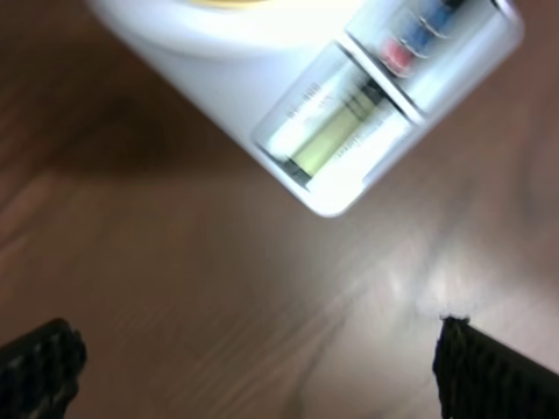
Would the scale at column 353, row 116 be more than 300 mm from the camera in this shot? Nope.
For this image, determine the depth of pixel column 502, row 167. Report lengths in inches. Close to 9.2 in.
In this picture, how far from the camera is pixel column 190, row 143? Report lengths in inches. That's 8.6 in.
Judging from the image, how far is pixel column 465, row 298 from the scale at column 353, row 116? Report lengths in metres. They're about 0.137 m apart.
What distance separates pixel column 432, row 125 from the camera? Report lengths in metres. 0.227 m from the camera.
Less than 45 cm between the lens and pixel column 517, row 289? Yep.
